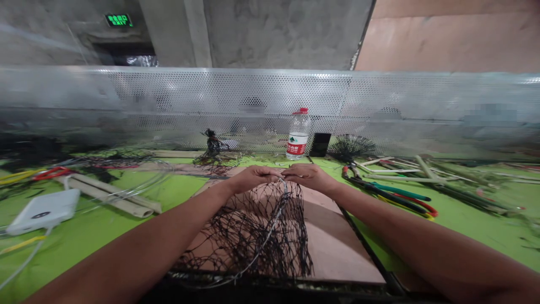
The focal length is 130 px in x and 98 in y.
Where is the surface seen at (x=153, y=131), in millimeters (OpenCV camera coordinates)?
(-964, -233, 1111)

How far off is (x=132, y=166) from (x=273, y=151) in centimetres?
67.1

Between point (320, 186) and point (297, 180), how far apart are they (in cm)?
5.3

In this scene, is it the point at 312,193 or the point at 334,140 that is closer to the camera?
the point at 312,193

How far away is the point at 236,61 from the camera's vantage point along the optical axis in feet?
6.359

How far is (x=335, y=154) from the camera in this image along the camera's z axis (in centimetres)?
71.2

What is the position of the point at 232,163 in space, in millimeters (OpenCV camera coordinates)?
(-170, 66, 626)

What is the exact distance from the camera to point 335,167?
0.607 m

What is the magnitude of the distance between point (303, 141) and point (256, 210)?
1.428 feet

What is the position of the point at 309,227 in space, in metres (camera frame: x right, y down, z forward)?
(0.089, 0.218, 0.289)

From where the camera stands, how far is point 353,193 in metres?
0.282

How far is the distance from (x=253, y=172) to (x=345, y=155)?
1.728ft

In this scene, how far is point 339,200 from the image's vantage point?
0.964 feet

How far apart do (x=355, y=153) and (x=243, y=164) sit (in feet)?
1.939

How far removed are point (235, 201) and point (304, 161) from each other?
0.434m

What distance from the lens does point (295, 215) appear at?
320 millimetres

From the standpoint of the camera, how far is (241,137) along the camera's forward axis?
1148mm

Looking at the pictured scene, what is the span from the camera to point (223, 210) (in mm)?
327

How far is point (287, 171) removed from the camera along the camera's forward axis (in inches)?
12.39
